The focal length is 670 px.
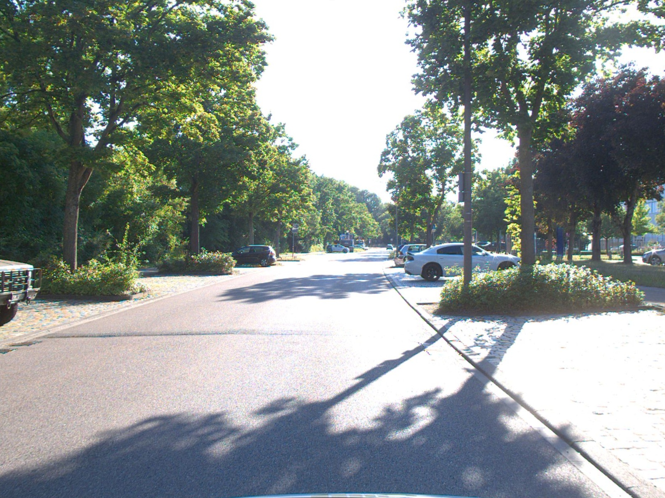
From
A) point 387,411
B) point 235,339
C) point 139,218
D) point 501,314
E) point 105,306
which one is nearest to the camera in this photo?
point 387,411

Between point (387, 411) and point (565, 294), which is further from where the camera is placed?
point (565, 294)

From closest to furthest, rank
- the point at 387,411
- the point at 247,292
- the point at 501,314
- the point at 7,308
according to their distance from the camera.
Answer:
the point at 387,411, the point at 7,308, the point at 501,314, the point at 247,292

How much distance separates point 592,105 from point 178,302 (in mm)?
29438

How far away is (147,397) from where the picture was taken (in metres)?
6.99

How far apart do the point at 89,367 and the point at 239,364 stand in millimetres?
1966

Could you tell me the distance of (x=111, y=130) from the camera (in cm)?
2056

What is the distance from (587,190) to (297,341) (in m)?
31.4

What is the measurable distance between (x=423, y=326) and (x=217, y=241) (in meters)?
55.0

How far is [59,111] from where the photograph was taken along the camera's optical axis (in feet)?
73.7

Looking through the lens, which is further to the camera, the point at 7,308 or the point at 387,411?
the point at 7,308

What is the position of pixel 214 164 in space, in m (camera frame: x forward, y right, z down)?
(34.92, -6.13, -4.21)

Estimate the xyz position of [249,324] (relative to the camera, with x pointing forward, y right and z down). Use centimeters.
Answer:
(1339, -165, 144)

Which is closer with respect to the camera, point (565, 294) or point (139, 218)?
point (565, 294)

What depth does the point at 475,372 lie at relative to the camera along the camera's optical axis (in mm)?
8527

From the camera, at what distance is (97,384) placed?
767cm

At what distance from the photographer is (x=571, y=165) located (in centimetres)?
4300

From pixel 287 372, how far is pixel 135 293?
13039 mm

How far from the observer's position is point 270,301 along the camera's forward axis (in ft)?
60.9

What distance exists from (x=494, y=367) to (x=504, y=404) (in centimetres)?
190

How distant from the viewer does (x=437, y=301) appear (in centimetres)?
1818

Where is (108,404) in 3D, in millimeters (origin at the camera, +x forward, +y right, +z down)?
(6608, -2206, 1461)

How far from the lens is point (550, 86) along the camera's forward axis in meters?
15.4
